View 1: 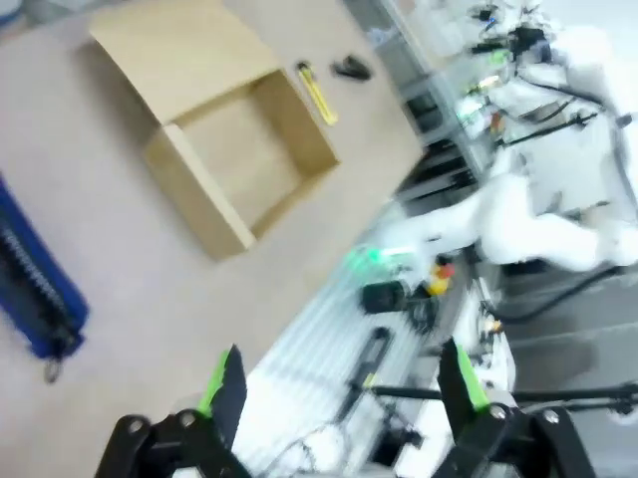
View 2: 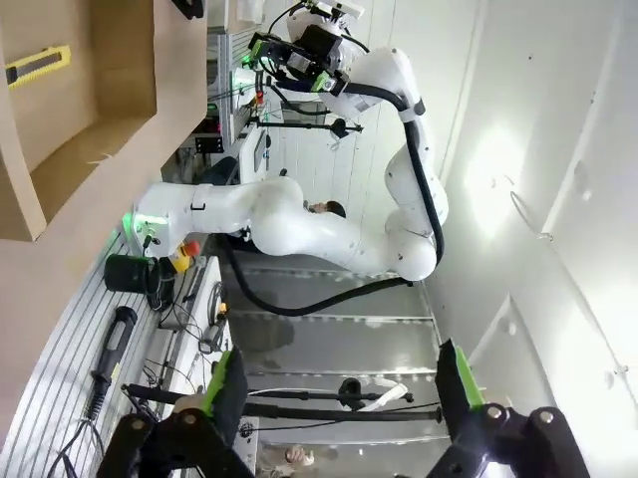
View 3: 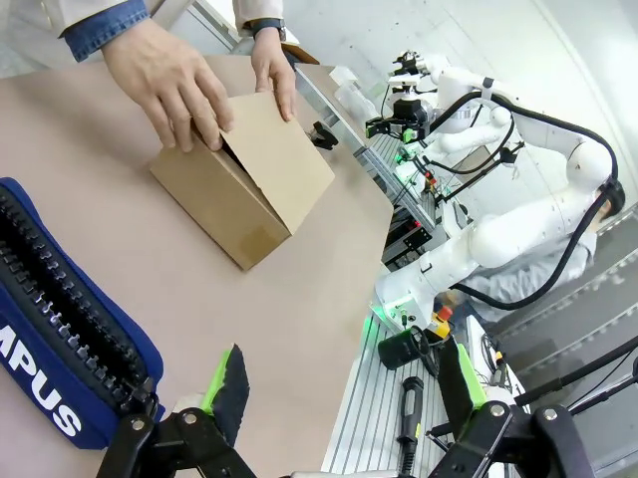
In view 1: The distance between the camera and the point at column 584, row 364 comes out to 2217 millimetres.
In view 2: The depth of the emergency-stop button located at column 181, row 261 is 934 millimetres.
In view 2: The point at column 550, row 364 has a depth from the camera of 1764 millimetres.
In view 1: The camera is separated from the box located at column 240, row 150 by 547 millimetres.
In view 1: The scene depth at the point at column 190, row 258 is 462 millimetres.
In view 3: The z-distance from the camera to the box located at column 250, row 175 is 387 millimetres.
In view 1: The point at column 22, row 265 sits 236 millimetres from the camera.
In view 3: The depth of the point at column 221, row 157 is 380 millimetres.
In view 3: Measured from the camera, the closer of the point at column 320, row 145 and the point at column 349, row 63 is the point at column 320, row 145.
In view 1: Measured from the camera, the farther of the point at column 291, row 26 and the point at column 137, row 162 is the point at column 291, row 26.
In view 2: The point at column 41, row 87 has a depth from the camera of 249 millimetres.
